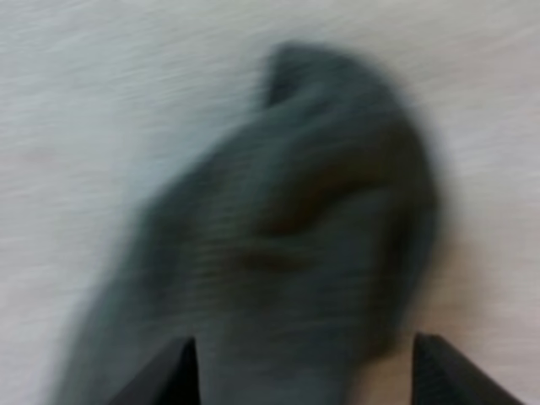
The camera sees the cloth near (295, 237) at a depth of 16 centimeters.
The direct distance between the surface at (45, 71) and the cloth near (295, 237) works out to 17 centimeters.
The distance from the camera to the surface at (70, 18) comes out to 26 centimeters.
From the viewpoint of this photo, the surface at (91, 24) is 26 centimeters away.
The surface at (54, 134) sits 26 centimeters from the camera.
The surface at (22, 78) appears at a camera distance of 26 centimeters.
